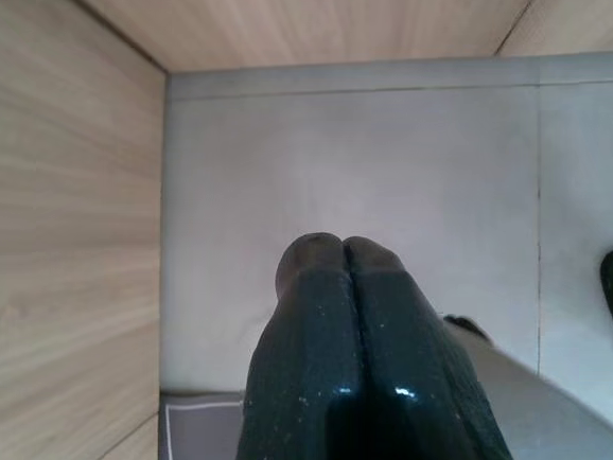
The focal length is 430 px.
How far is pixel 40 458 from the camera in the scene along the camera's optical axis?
413 millimetres

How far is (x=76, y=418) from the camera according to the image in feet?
1.527

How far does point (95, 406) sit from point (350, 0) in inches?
20.87

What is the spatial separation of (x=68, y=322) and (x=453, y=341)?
480 mm

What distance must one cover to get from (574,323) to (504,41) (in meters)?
0.391

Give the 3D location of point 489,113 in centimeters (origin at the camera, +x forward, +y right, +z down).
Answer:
(60.8, 26.1, -16.6)

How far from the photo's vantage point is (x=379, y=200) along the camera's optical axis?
24.92 inches

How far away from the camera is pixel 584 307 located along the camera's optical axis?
0.590 meters

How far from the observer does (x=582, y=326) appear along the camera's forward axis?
0.588m

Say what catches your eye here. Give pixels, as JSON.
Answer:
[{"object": "grey floor", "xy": [392, 165]}]

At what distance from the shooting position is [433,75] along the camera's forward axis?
61.5cm

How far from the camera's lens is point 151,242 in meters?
0.632

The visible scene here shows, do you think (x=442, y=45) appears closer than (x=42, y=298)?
No

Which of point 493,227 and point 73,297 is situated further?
point 493,227

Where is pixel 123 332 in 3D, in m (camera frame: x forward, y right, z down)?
(0.558, -0.237, 0.132)

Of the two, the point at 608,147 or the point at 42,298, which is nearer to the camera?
the point at 42,298

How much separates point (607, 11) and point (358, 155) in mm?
328

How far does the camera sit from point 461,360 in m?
0.063
